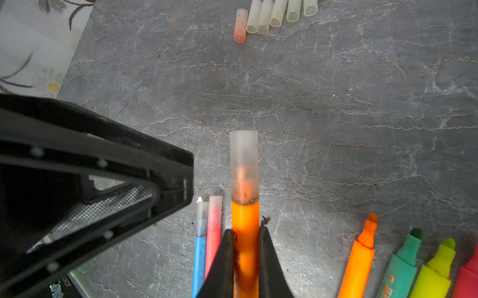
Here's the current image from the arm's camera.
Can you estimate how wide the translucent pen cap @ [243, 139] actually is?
1.4 centimeters
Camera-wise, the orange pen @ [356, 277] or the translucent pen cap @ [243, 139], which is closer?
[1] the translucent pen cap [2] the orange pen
1
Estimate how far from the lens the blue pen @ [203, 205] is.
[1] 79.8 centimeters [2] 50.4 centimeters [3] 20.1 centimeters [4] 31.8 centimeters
3
